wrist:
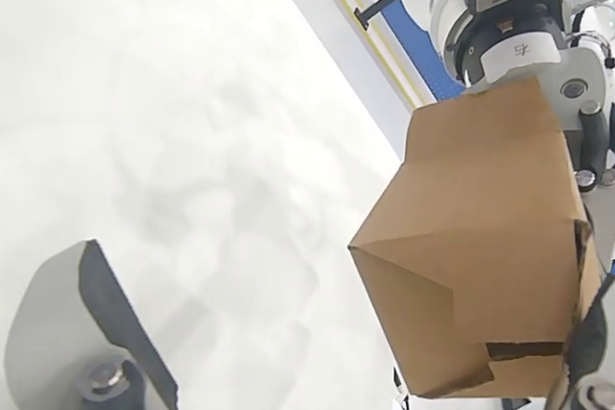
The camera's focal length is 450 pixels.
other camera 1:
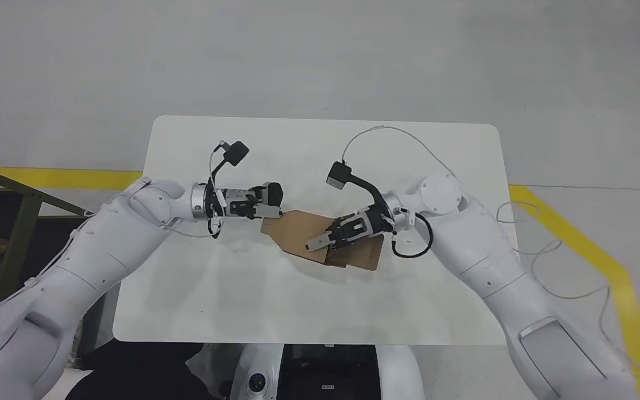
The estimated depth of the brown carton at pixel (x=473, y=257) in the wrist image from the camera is 14.5 centimetres.
